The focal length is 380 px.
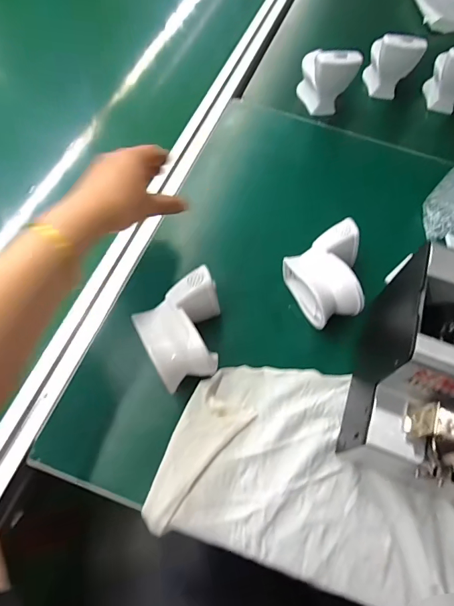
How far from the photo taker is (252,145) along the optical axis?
65.0 cm

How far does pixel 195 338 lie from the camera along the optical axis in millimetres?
373

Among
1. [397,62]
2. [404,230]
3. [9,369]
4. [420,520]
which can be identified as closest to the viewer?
[9,369]

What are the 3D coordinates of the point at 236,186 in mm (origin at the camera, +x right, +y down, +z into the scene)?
(16, -196, 648)

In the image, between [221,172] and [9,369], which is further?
[221,172]

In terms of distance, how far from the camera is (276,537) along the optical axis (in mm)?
354

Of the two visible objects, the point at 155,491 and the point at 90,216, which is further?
the point at 155,491

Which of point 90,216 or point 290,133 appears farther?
point 290,133

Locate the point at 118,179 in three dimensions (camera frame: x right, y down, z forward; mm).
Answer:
(-95, -109, 339)

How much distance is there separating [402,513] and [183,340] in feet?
0.87

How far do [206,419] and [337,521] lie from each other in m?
0.16

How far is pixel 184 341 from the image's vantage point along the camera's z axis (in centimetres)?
37.6

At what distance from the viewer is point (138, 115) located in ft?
5.28

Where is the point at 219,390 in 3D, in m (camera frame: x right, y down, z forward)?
(-0.008, 0.093, 0.411)

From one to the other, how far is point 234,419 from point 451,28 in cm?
88.5

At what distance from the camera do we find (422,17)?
0.78m

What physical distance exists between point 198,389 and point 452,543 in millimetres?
281

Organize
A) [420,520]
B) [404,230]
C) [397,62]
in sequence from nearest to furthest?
[420,520] < [404,230] < [397,62]

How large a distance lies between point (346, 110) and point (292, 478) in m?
0.64

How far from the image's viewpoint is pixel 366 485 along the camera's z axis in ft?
1.24

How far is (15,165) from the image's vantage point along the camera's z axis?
5.997ft

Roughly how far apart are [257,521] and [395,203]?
0.47 meters

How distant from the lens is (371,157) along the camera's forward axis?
0.58 m
